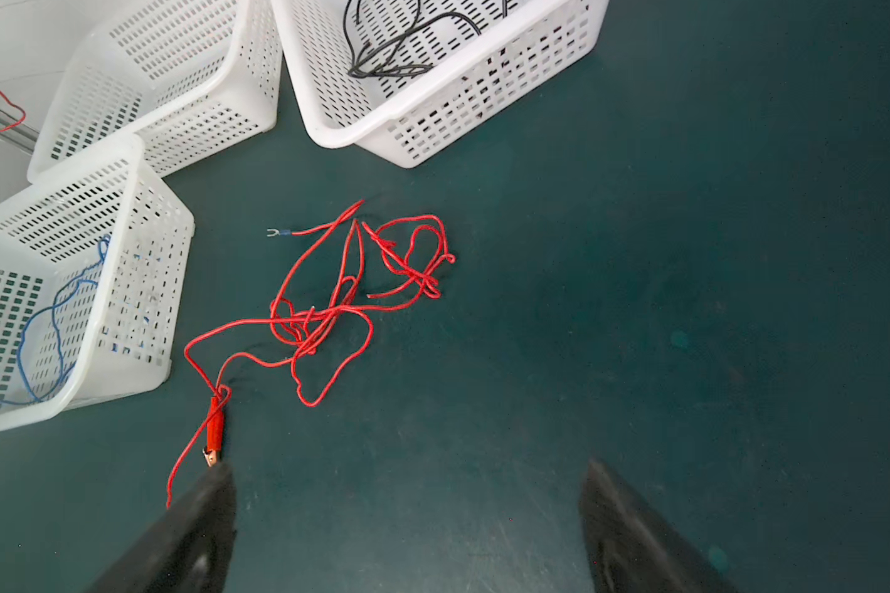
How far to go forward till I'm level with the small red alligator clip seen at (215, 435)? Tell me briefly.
Looks like 19.7 centimeters.

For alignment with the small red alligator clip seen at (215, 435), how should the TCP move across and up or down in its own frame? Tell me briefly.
Shift 16.4 centimeters to the left and 21.7 centimeters down.

